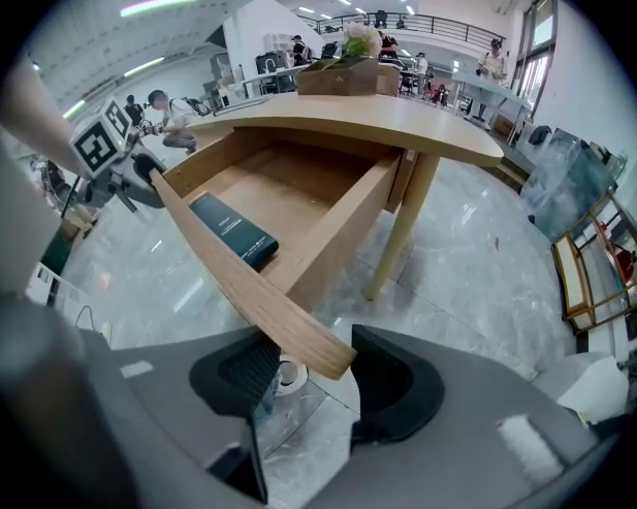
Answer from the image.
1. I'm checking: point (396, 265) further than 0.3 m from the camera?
Yes.
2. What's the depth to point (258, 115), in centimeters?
~18.4 cm.
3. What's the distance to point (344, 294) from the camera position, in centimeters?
~48.1 cm.
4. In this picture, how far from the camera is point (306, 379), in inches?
~13.3 in.
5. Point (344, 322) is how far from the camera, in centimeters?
~43.7 cm.
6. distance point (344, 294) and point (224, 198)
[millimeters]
~411 mm.
